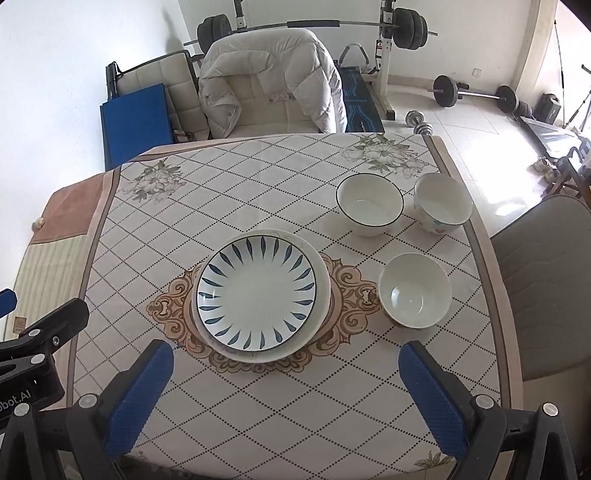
The larger white plate at (320,264) is how far from the camera, in millimetres? Number only. Answer: 392
I'm trying to figure out if the surface at (482,89) or the surface at (245,223) is closer to the camera. Which? Answer: surface at (245,223)
What's the spatial distance between the surface at (482,89) and the surface at (414,229), in millimetres? Number only. Answer: 2694
The surface at (446,446) or the surface at (183,314), which one's closer? Answer: surface at (446,446)
the surface at (396,274) vs the surface at (414,229), which is further away Answer: surface at (414,229)
Find the depth of the surface at (229,246). Use millimetres. Number only. Answer: 428
